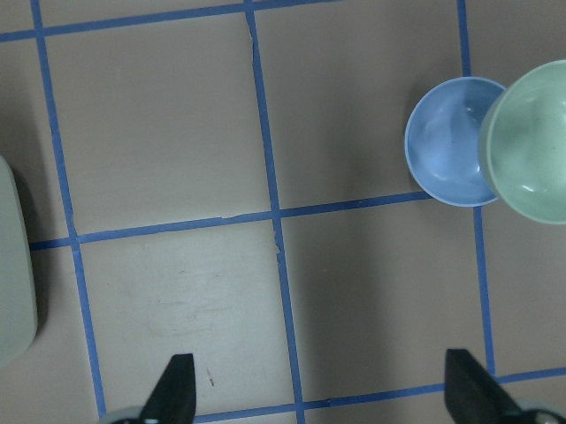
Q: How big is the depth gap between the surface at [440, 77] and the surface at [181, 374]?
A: 0.344 meters
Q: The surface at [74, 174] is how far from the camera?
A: 0.473 meters
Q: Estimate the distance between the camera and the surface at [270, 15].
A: 0.454 meters
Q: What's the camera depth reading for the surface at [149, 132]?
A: 0.469 meters
